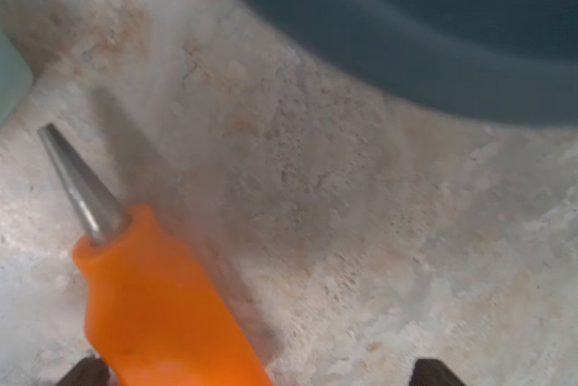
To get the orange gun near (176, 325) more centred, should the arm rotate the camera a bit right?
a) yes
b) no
b
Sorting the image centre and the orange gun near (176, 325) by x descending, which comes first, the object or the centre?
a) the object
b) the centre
b
